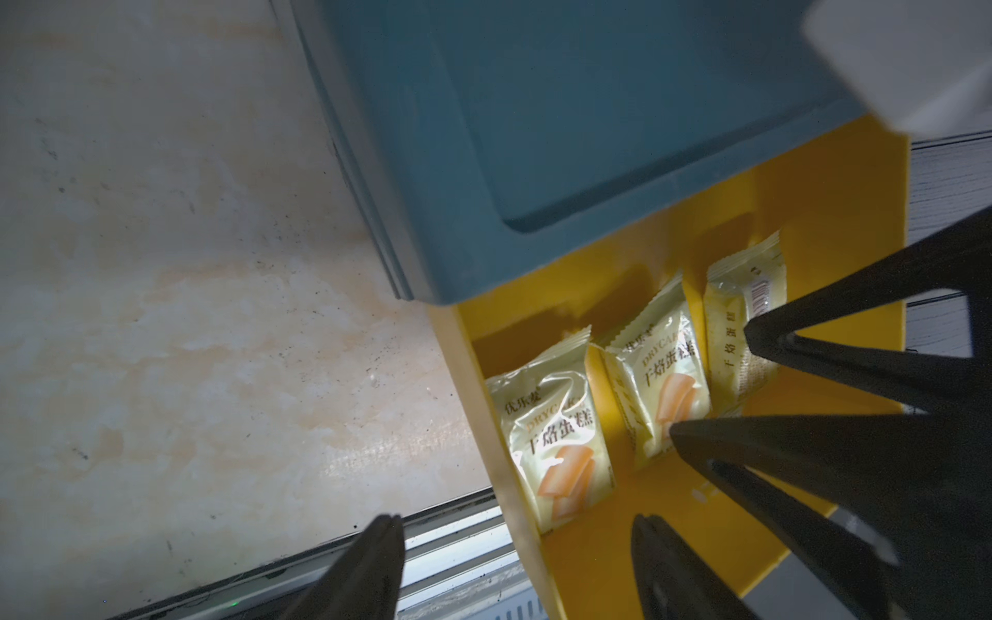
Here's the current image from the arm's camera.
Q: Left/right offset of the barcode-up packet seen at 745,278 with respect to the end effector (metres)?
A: Right: 0.116 metres.
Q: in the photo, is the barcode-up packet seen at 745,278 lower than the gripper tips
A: No.
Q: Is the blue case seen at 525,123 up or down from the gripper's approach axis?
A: Up.
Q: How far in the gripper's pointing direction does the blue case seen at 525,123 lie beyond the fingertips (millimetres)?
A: 13 millimetres.
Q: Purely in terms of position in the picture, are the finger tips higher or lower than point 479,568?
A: Higher.
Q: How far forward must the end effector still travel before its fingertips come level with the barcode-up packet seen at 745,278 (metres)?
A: 0.097 metres.
